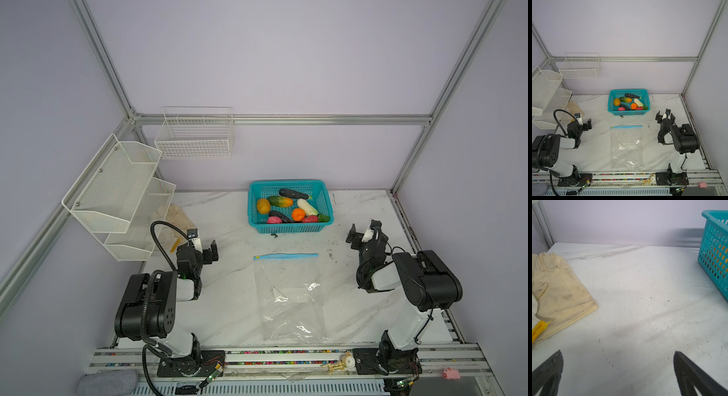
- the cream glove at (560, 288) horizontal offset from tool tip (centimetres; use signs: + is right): -12.5
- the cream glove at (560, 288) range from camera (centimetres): 23.9
